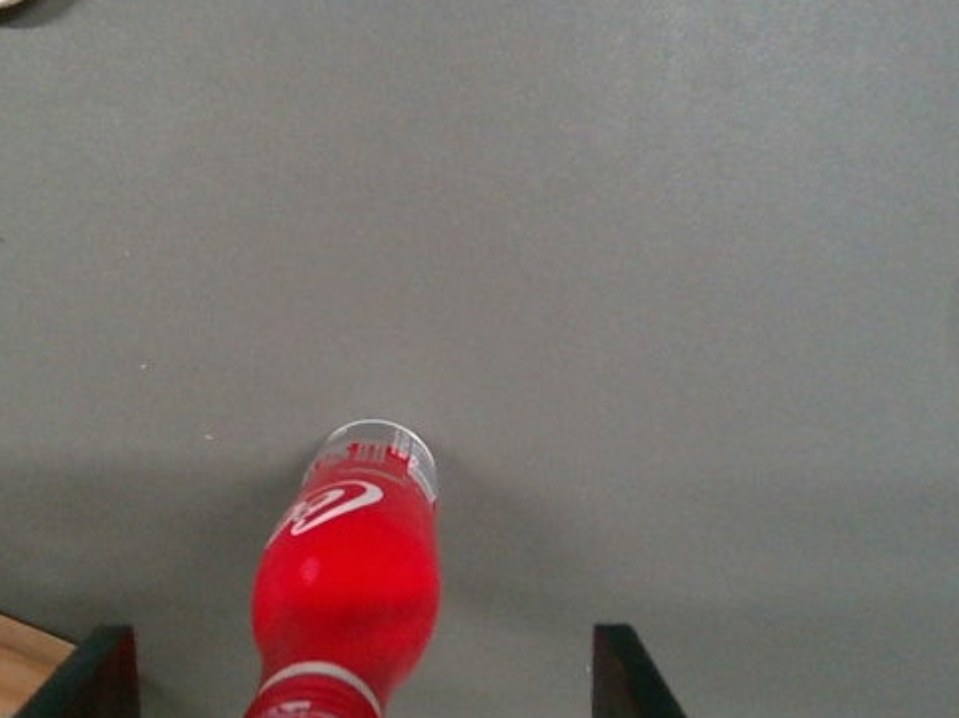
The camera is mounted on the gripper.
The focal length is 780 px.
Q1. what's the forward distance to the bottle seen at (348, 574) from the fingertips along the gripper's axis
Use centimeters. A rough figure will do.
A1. About 4 cm.

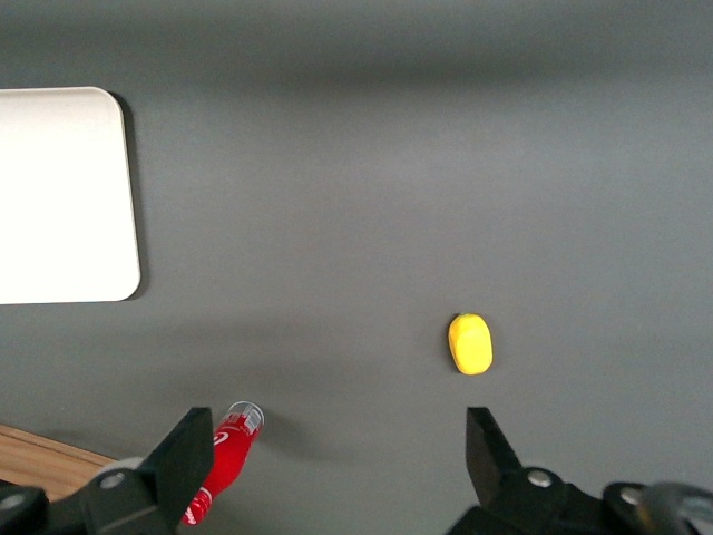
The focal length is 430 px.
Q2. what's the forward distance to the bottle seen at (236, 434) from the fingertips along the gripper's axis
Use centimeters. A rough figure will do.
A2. About 35 cm.

